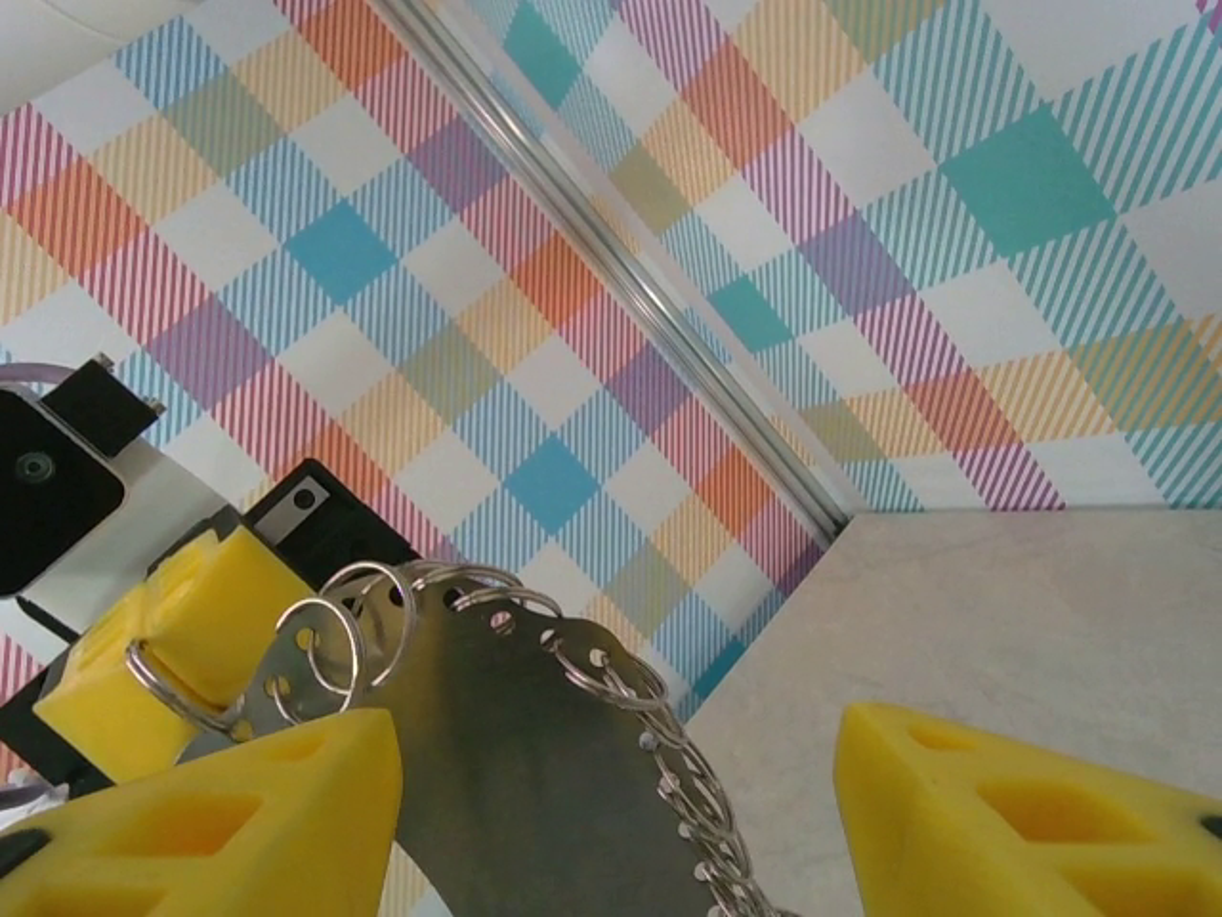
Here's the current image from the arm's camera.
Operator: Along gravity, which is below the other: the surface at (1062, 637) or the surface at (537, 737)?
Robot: surface at (1062, 637)
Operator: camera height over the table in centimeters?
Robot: 44.8
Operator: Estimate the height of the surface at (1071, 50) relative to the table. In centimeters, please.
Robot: 36.1
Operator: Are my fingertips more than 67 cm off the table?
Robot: no
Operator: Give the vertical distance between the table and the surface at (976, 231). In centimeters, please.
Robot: 28.2
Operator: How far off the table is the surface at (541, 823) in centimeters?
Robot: 37.6
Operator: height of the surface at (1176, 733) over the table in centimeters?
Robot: 0.0
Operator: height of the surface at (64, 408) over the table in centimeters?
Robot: 51.0
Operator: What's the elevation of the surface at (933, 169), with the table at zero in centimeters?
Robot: 34.0
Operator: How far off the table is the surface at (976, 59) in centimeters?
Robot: 38.9
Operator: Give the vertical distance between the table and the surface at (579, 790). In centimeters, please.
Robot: 37.5
